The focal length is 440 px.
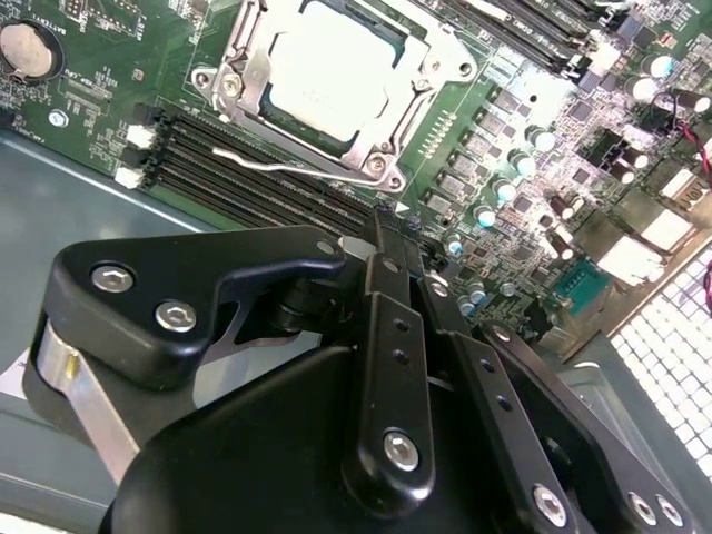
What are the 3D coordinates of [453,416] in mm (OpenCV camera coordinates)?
(19, 29, 84)

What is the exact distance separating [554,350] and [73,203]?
23.2cm

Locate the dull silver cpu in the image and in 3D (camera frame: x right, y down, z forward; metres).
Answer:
(335, 67), at (-0.007, -0.078, 0.173)

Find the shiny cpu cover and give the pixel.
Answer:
[247,83]

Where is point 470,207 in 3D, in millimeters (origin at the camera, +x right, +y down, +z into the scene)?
(55, -27, 209)

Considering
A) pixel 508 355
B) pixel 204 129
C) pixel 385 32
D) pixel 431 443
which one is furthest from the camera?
pixel 204 129

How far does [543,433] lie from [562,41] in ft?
0.490

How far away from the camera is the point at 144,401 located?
0.221ft

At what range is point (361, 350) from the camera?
0.276 feet

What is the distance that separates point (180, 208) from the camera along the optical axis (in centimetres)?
21.3

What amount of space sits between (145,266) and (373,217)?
90 mm

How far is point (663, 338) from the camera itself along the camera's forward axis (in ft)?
0.579

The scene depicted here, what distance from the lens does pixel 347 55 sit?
0.561 ft

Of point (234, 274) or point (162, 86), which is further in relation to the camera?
point (162, 86)

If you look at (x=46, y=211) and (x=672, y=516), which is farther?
(x=46, y=211)

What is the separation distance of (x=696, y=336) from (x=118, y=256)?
0.636ft

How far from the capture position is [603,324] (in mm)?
206

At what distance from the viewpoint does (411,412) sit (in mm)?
70

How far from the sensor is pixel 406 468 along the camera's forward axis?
0.061 m
